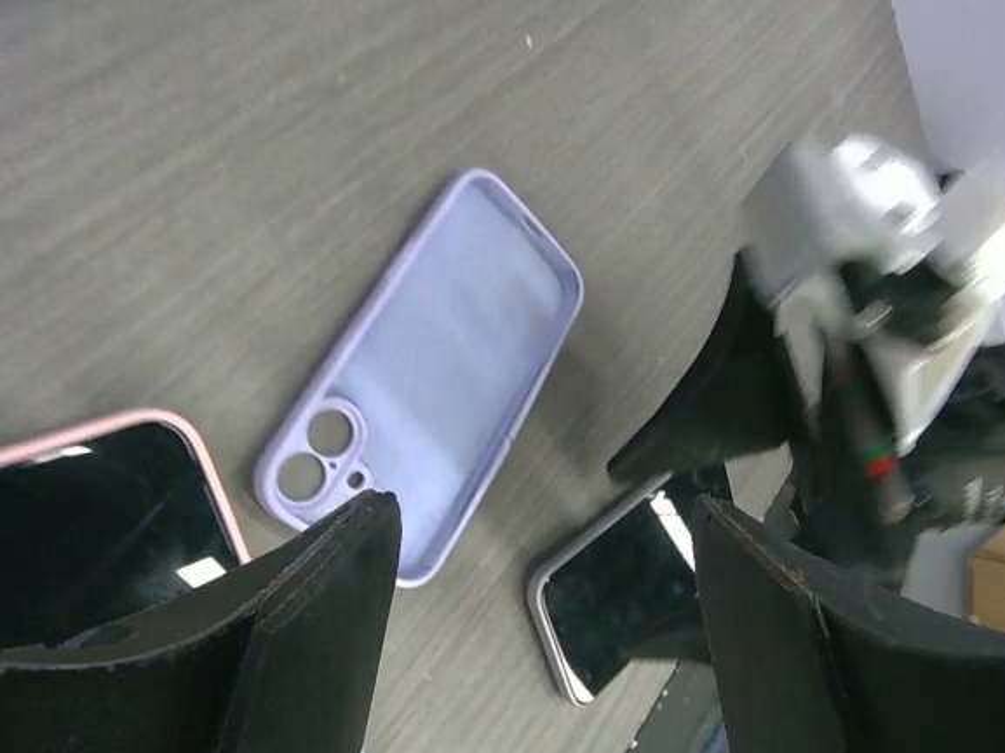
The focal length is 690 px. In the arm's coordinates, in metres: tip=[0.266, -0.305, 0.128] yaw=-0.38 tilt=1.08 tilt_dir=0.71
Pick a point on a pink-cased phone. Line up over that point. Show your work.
Pink-cased phone: pixel (87, 431)
Going straight down, the gripper lands at: (331, 480)
Offset right in the picture ≈ -0.072 m
Offset up in the picture ≈ 0.016 m
Picture right, in the arm's axes = (cos(yaw), sin(yaw)) = (cos(-0.38), sin(-0.38)) = (0.929, -0.371)
Picture up, in the arm's axes = (-sin(yaw), cos(yaw)) = (0.371, 0.929)
Move = offset right × picture right + offset up × picture up = -0.072 × (0.929, -0.371) + 0.016 × (0.371, 0.929) = (-0.061, 0.042) m
Goal = tip + move = (0.266, -0.305) + (-0.061, 0.042) = (0.205, -0.263) m
Length of the move = √((-0.061)² + 0.042²) = 0.074 m
Lined up before the move (within 0.02 m)? 0.074 ≥ 0.02, so no
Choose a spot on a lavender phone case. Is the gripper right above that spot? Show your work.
Lavender phone case: pixel (439, 365)
Going straight down, the gripper lands at: (331, 480)
Offset right in the picture ≈ 0.042 m
Offset up in the picture ≈ 0.043 m
Picture right, in the arm's axes = (cos(yaw), sin(yaw)) = (cos(-0.38), sin(-0.38)) = (0.929, -0.371)
Picture up, in the arm's axes = (-sin(yaw), cos(yaw)) = (0.371, 0.929)
Move = offset right × picture right + offset up × picture up = 0.042 × (0.929, -0.371) + 0.043 × (0.371, 0.929) = (0.055, 0.024) m
Goal = tip + move = (0.266, -0.305) + (0.055, 0.024) = (0.321, -0.281) m
Length of the move = √(0.055² + 0.024²) = 0.060 m
Lined up (within 0.02 m)? 0.060 ≥ 0.02, so no
